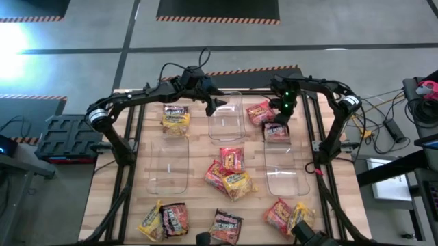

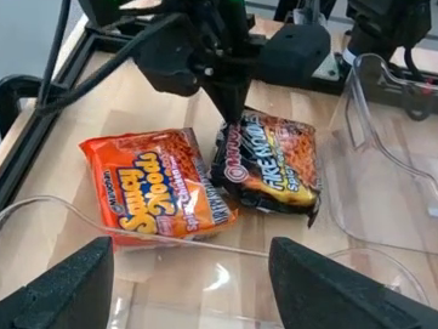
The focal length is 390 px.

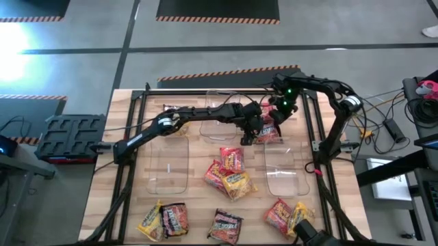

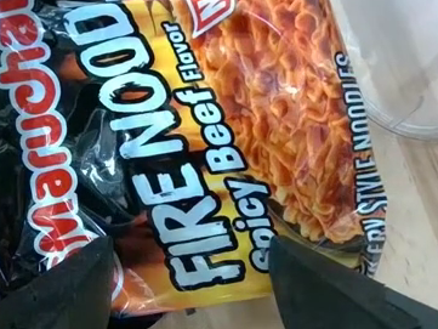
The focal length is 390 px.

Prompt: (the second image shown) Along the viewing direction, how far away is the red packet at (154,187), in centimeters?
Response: About 34.0 cm.

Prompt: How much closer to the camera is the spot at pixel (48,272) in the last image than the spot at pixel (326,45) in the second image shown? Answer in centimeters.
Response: 25.9 cm.

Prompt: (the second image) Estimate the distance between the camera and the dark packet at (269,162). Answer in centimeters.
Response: About 37.2 cm.

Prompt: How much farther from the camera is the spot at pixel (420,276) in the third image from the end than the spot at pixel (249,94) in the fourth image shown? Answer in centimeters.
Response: 27.8 cm.

